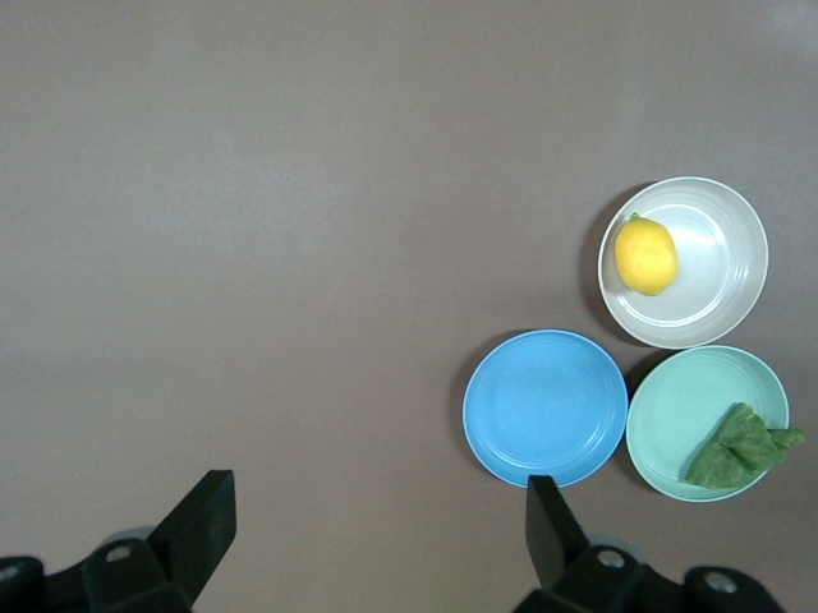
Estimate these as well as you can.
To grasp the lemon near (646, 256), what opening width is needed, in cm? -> I'd say 7.0 centimetres.
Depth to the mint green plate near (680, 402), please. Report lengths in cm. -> Around 60.6 centimetres.
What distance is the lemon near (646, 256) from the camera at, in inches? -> Around 20.6 inches.
